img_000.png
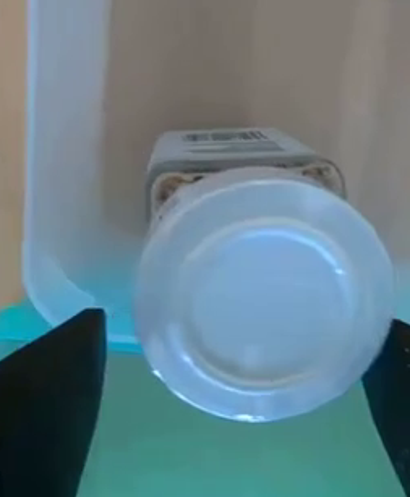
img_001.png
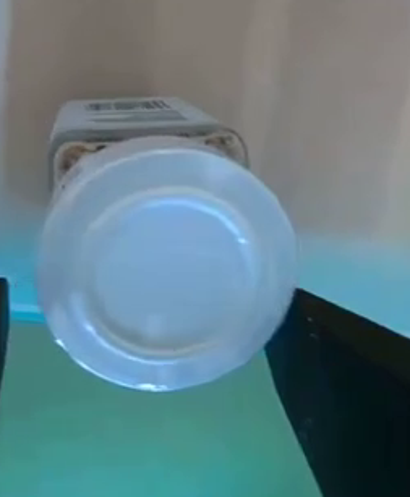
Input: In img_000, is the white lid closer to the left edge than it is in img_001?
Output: no
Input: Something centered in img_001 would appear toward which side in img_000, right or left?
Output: right
